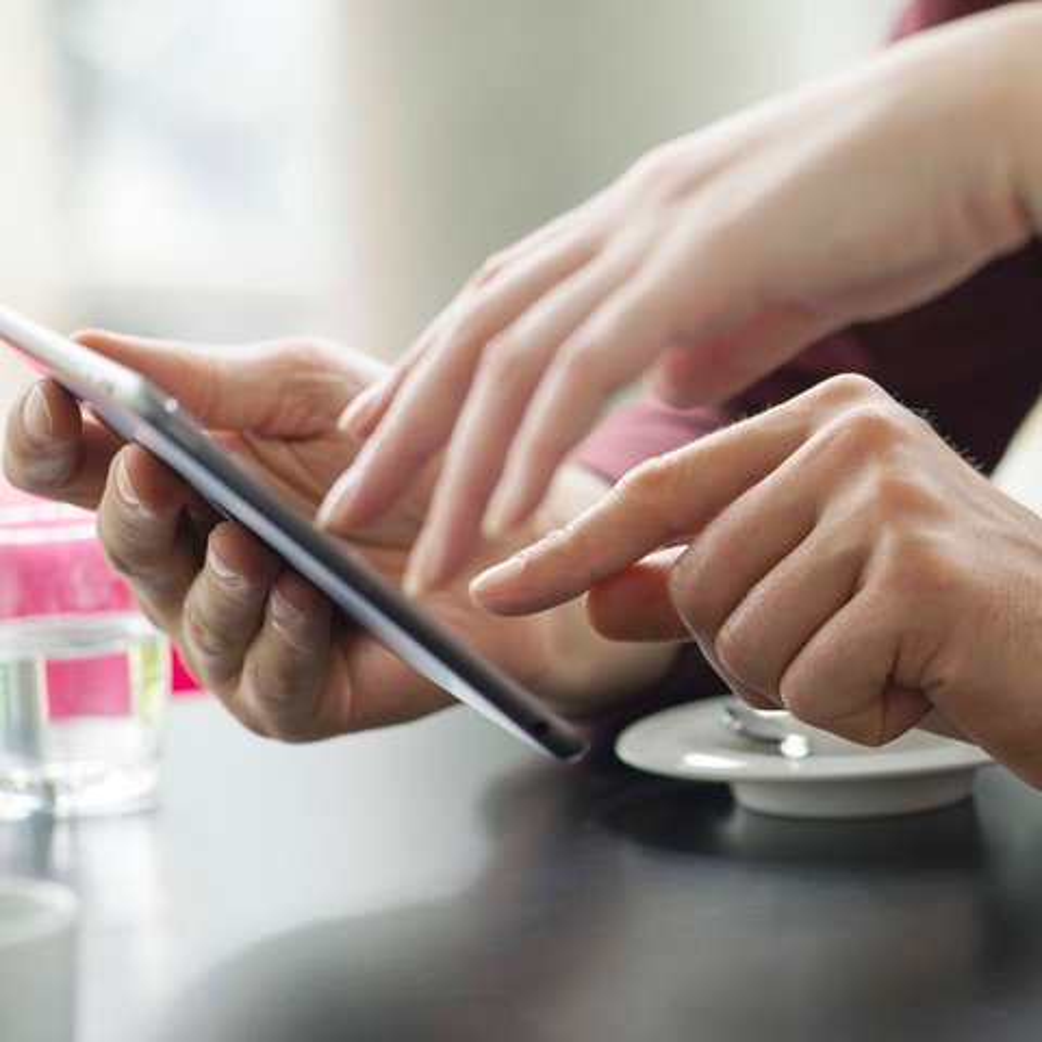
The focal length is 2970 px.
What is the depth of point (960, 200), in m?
0.892
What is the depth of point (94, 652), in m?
1.118
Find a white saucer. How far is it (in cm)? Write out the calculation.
Position in the image: (802, 778)
Endpoints: (615, 747), (971, 786)
Apparent size = sqrt((971 - 615)^2 + (786 - 747)^2) = 358 px
Physical size: about 12.5 cm
Distance = focal length * physical size / apparent size = 2970 * 12.5 / 358 = 103.7 cm
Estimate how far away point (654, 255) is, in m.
0.891
